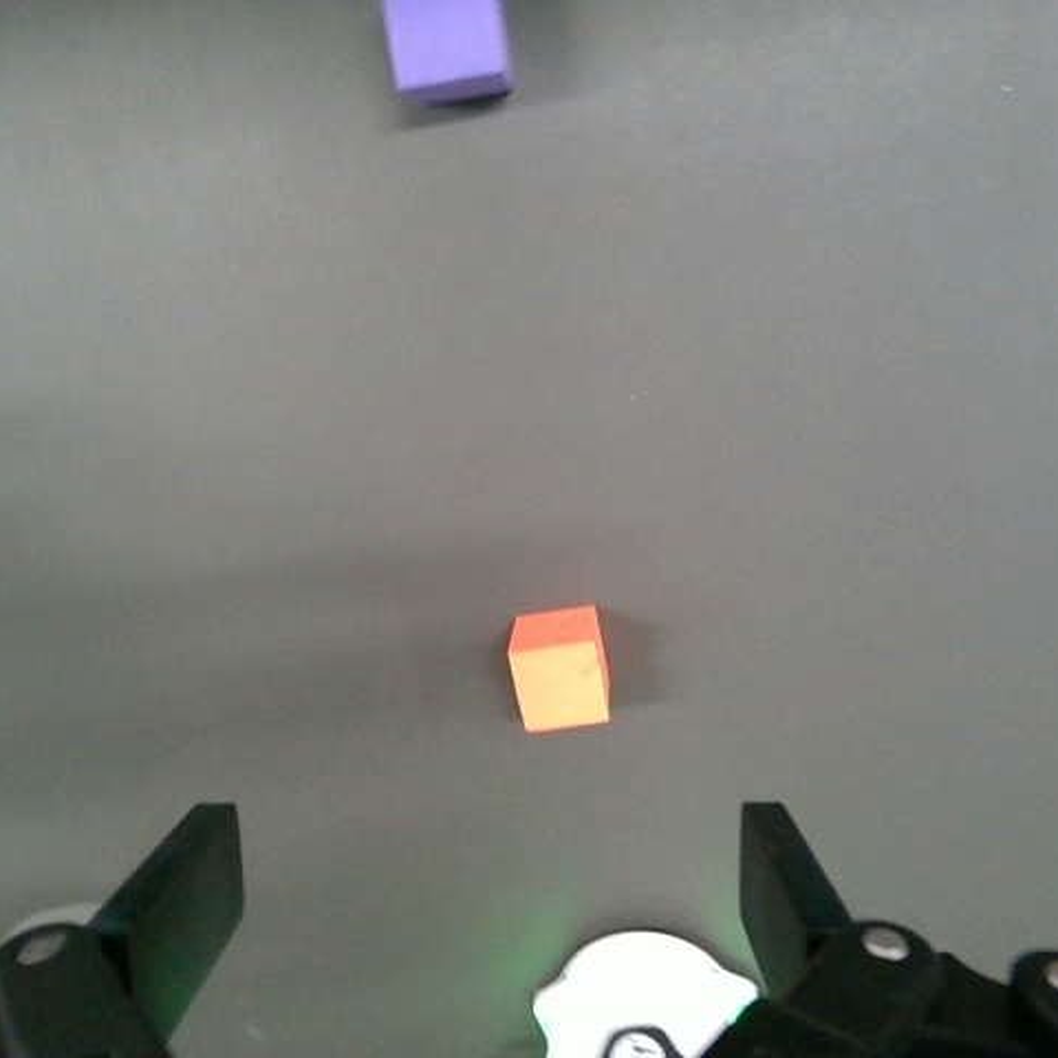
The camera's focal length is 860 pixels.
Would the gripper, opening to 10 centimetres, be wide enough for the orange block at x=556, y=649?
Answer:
Yes
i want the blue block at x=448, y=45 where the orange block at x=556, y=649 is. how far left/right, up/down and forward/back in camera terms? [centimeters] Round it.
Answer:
Right 6 centimetres, down 35 centimetres and forward 11 centimetres
